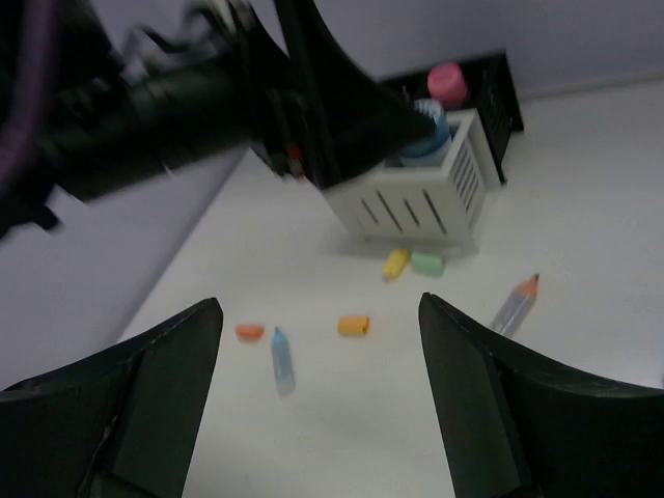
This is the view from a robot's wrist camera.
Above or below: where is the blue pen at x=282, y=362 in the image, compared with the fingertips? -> below
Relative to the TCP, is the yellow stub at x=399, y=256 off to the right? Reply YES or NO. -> YES
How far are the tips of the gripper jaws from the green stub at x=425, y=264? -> about 0.380 meters
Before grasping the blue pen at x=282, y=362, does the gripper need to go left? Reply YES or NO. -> YES
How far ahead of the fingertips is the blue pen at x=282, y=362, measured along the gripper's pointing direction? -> about 0.155 meters
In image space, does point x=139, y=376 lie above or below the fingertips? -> below
